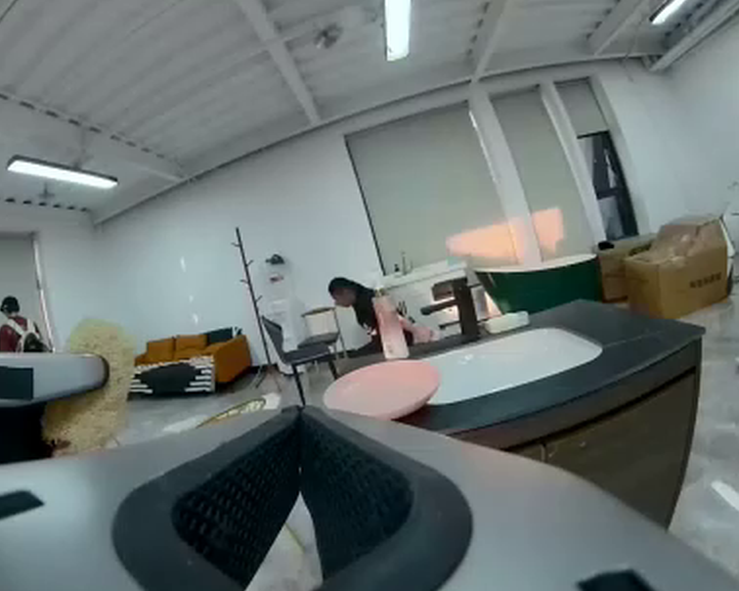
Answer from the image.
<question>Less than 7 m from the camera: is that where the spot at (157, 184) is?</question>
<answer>yes</answer>
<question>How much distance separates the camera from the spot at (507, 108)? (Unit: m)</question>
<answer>3.24 m</answer>
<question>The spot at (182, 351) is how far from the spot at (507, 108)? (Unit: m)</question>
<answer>5.25 m</answer>
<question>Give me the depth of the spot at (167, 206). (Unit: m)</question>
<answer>3.37 m</answer>
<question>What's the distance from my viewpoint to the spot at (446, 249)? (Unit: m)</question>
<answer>3.44 m</answer>
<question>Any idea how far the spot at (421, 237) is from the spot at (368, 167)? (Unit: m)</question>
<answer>1.05 m</answer>
